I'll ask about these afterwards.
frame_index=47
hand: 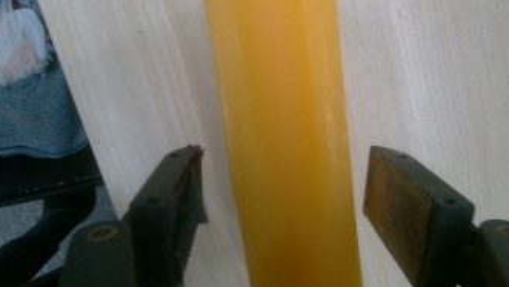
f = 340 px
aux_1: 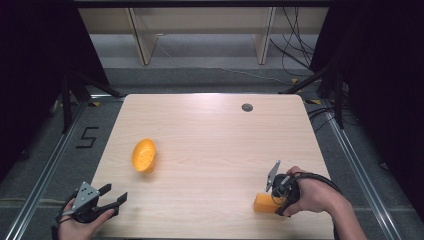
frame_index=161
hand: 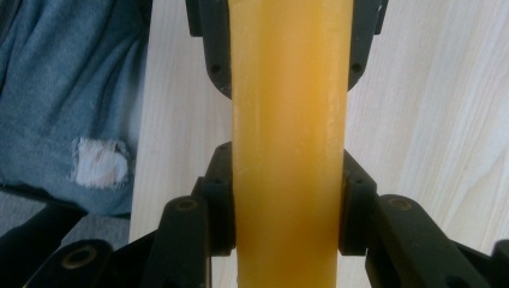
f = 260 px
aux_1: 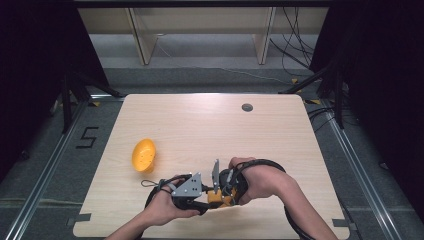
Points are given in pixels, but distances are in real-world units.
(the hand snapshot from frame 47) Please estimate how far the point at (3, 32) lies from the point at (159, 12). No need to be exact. Roughly 9 centimetres
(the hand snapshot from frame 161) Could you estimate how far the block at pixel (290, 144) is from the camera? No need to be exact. Roughly 6 centimetres
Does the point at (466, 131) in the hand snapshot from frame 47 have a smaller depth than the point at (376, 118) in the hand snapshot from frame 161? Yes
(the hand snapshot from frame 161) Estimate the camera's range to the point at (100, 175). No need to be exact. Roughly 21 centimetres
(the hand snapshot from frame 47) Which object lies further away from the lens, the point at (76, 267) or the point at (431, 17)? The point at (431, 17)
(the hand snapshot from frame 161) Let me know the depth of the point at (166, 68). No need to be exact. Roughly 17 centimetres
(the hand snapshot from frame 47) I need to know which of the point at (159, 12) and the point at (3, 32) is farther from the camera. The point at (3, 32)
